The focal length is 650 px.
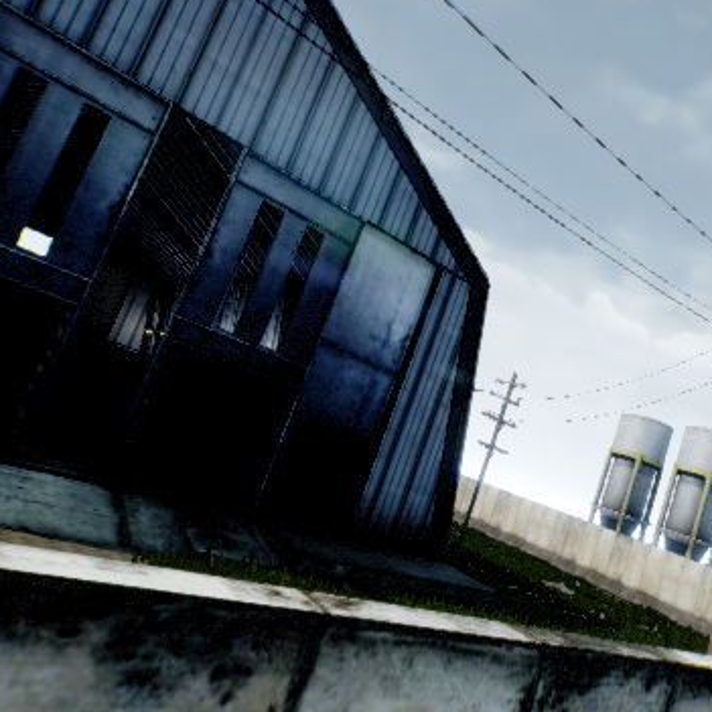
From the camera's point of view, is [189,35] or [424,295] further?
[424,295]

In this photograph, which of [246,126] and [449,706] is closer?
[449,706]

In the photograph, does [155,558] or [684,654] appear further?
[155,558]

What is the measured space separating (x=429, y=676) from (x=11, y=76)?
61.3ft

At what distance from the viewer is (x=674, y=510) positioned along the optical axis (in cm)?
4411

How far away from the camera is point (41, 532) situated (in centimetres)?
1538

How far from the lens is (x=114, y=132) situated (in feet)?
59.9

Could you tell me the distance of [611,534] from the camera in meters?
40.7

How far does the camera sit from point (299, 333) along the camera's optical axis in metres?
21.5

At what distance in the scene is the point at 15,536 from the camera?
14.6 m

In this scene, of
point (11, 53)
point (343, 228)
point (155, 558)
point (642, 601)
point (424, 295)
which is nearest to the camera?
point (155, 558)

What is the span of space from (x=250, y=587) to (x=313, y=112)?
20.8 meters

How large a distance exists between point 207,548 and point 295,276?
24348mm

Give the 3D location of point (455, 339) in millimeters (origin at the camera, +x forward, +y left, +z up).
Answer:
(25123, -4026, 658)

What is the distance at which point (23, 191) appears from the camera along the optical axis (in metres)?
17.4

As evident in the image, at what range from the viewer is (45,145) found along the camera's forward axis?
17.5 m

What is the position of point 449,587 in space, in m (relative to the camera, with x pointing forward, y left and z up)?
(21.59, -3.24, -7.71)

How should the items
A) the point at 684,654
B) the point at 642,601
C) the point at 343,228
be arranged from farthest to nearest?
1. the point at 642,601
2. the point at 343,228
3. the point at 684,654

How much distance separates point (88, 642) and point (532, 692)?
195 centimetres

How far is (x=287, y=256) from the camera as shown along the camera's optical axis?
2107 centimetres

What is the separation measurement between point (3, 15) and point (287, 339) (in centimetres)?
1099

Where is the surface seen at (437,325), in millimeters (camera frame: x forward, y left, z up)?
(24599, -3237, 1186)

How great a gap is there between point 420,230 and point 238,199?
6987 mm
